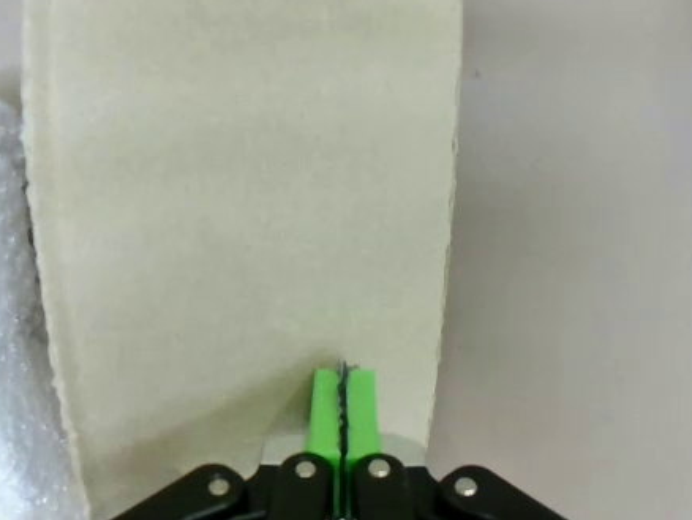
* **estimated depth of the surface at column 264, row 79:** 12 cm
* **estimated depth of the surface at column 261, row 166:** 13 cm
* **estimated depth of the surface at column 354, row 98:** 13 cm
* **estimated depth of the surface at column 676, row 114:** 18 cm
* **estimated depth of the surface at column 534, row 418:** 22 cm
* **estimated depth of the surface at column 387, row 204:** 15 cm
